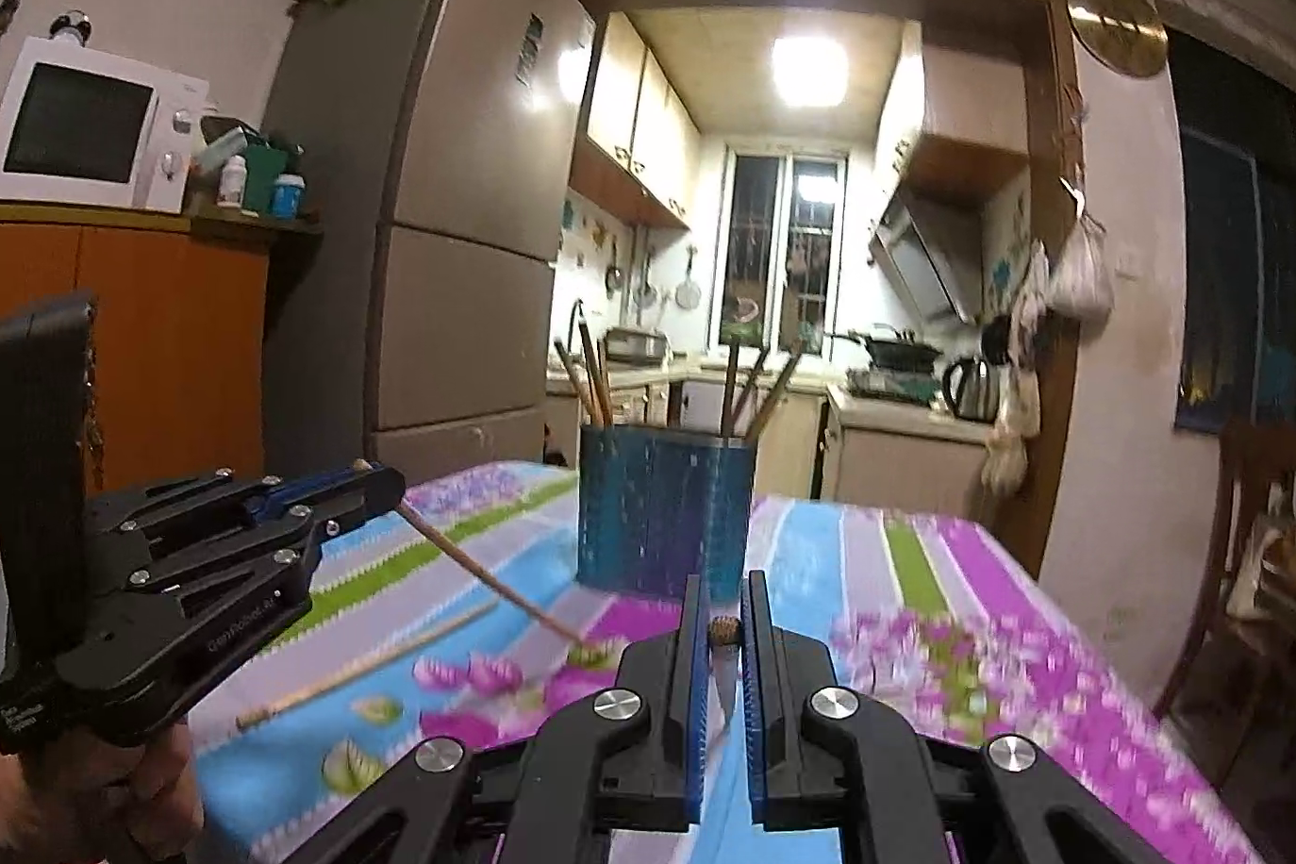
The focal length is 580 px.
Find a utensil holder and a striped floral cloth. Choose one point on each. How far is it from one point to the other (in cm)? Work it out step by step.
Utensil holder: pixel (667, 500), depth: about 46.0 cm
Striped floral cloth: pixel (923, 610), depth: about 47.8 cm
Difference across the image: about 24.5 cm
Depth difference = 47.8 - 46.0 = 1.8 cm
Straight-line distance = sqrt(difference across the image^2 + depth difference^2) = sqrt(24.5^2 + 1.8^2) = 24.6 cm
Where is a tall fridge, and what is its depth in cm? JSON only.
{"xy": [431, 99], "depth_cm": 79.6}
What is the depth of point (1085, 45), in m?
1.109
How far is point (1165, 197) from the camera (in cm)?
114.6
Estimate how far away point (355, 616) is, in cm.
35.5
